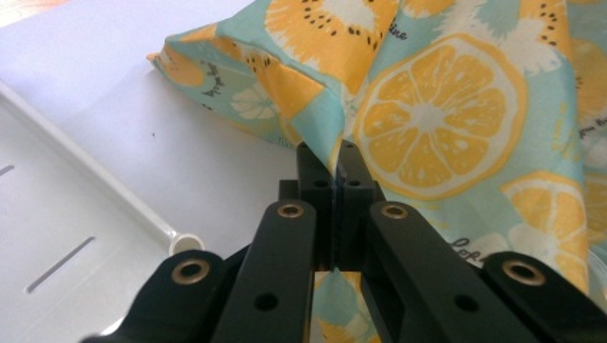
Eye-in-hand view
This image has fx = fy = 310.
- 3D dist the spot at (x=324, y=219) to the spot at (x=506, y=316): 5.1 cm
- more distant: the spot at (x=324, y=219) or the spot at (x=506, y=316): the spot at (x=324, y=219)
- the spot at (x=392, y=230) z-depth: 7.1 cm
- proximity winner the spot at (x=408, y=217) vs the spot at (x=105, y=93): the spot at (x=408, y=217)
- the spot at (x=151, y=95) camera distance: 22.2 cm
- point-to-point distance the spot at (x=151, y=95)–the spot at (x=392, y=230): 21.1 cm
